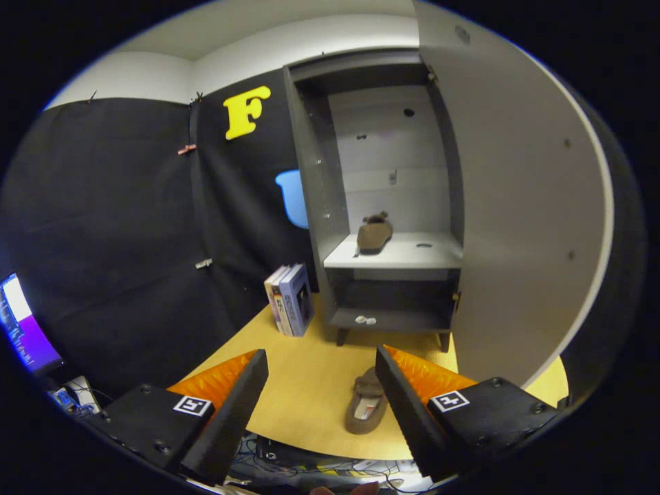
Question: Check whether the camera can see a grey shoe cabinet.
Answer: yes

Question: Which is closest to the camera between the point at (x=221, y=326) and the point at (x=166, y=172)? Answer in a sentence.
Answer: Between the point at (x=221, y=326) and the point at (x=166, y=172), the one closer to the camera is the point at (x=166, y=172).

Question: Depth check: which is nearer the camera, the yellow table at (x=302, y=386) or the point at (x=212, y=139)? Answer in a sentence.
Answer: Comparing how far the yellow table at (x=302, y=386) and the point at (x=212, y=139) are from the camera, the nearer is the yellow table at (x=302, y=386).

